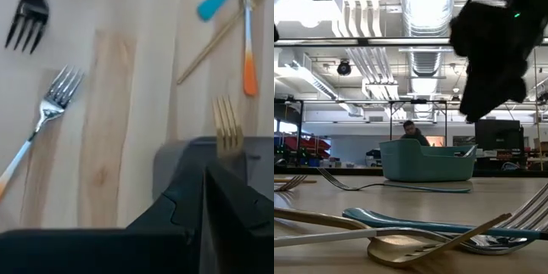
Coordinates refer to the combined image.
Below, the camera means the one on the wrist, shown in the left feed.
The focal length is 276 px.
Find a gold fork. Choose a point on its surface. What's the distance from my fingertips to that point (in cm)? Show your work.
Where the fingertips would meet: at (204, 172), depth ~ 11.0 cm
Gold fork: at (225, 125), depth ~ 23.5 cm
Forward = object depth - fingertip depth = 23.5 - 11.0 = 12.5 cm
Right of the fingertips ~ 3.0 cm
Down from the fingertips ~ -1.7 cm
Distance = sqrt(forward**2 + right**2 + down**2) = sqrt(12.5**2 + 3.0**2 + (-1.7)**2) = 13.0 cm
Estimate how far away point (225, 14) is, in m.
0.336
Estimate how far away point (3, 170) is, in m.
0.238
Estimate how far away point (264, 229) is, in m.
0.057
